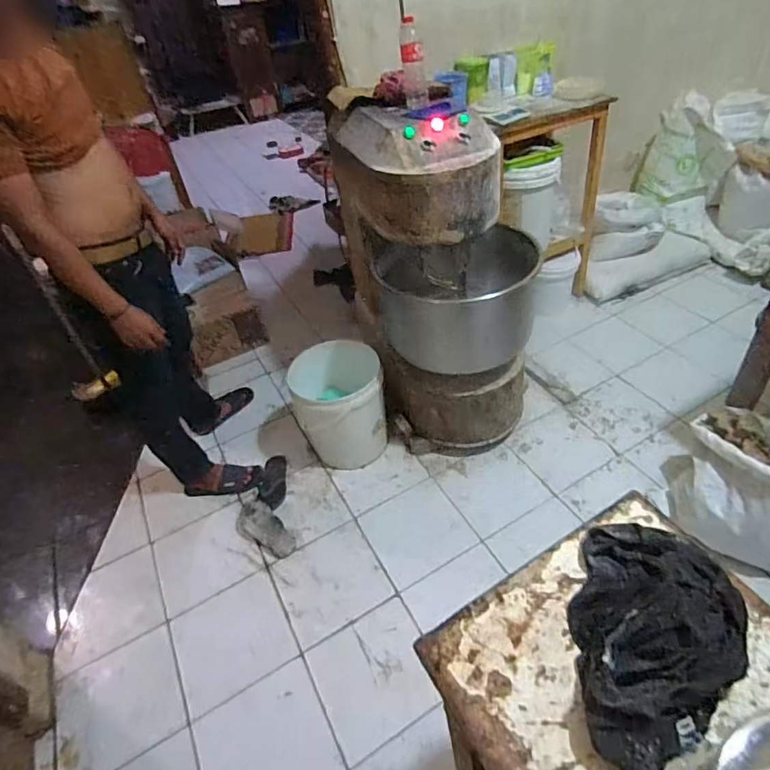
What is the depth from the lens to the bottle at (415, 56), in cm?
144.0
